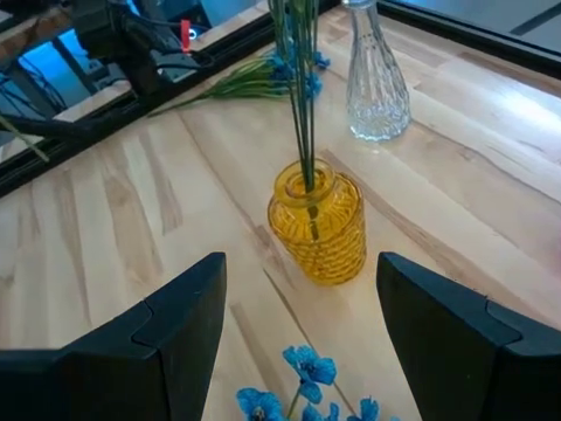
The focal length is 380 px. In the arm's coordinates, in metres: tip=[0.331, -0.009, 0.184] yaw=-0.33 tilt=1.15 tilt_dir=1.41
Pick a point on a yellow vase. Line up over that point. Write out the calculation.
Yellow vase: pixel (314, 222)
Where the gripper would land: below the picture
Offset right in the picture ≈ -0.021 m
Offset up in the picture ≈ 0.112 m
Picture right, in the arm's axes = (cos(yaw), sin(yaw)) = (cos(-0.33), sin(-0.33)) = (0.946, -0.324)
Picture up, in the arm's axes = (-sin(yaw), cos(yaw)) = (0.324, 0.946)
Move = offset right · picture right + offset up · picture up = -0.021 · (0.946, -0.324) + 0.112 · (0.324, 0.946) = (0.016, 0.113) m
Goal = tip + move = (0.331, -0.009) + (0.016, 0.113) = (0.347, 0.104) m
Length of the move = √(0.016² + 0.113²) = 0.114 m
Lined up before the move (within 0.02 m)? 0.114 ≥ 0.02, so no
